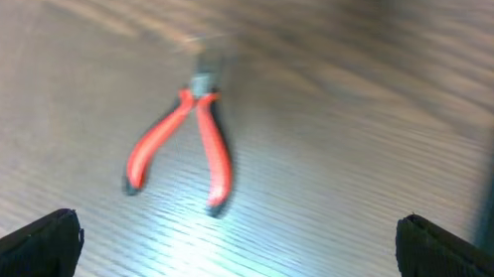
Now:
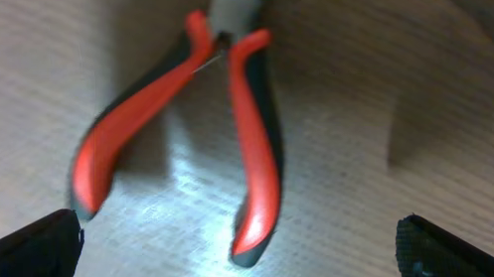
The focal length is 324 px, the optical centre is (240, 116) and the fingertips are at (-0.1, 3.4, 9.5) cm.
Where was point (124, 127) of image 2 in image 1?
[151, 142]
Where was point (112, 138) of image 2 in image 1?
[146, 149]
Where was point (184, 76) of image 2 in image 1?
[178, 115]
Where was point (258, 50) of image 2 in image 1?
[213, 100]
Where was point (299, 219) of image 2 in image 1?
[246, 192]
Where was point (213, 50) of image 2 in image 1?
[192, 104]
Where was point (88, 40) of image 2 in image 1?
[121, 100]
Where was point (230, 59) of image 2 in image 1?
[199, 105]
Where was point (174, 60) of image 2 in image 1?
[173, 109]
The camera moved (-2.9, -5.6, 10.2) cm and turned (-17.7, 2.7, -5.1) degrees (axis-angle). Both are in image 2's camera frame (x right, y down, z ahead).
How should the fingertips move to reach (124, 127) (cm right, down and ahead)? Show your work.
Same point in image 1: (151, 142)
Lens distortion: small
Corrected for the turn = (151, 142) rotated by (17.7, -2.7, 5.1) degrees = (134, 31)
Shift in y = 31 - 127 = -96 px
Pixels from centre = 31 - 116 = -85 px
Depth = (focal length * move down - pixels from centre * move ahead) / shift = (324 * (-5.6) - (-85) * 10.2) / (-96) = (-1814.4 - (-867)) / (-96) = -947.4 / (-96) = 9.9 cm
Right of the camera = (x - centre x) * depth / focal length = (124 - 240) * 9.9 / 324 = -3.5 cm
Down from the camera = (y - centre y) * depth / focal length = (127 - 116) * 9.9 / 324 = 0.3 cm
From the fingertips = (right, down, depth) - fingertips = (-3.5, 0.3, 9.9) - (-0.1, 3.4, 9.5) = (-3.4, -3.1, 0.4) cm
Would the fingertips close on that exact spot? no
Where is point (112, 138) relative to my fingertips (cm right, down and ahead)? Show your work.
Same point in image 1: (146, 149)
Lens distortion: small
Corrected for the turn = (146, 149) rotated by (17.7, -2.7, 5.1) degrees = (129, 38)
Shift in y = 38 - 138 = -100 px
Pixels from centre = 38 - 116 = -78 px
Depth = (focal length * move down - pixels from centre * move ahead) / shift = (324 * (-5.6) - (-78) * 10.2) / (-100) = (-1814.4 - (-795.6)) / (-100) = -1018.8 / (-100) = 10.2 cm
Right of the camera = (x - centre x) * depth / focal length = (112 - 240) * 10.2 / 324 = -4.0 cm
Down from the camera = (y - centre y) * depth / focal length = (138 - 116) * 10.2 / 324 = 0.7 cm
From the fingertips = (right, down, depth) - fingertips = (-4.0, 0.7, 10.2) - (-0.1, 3.4, 9.5) = (-3.9, -2.7, 0.7) cm
Would the fingertips close on that exact spot? no
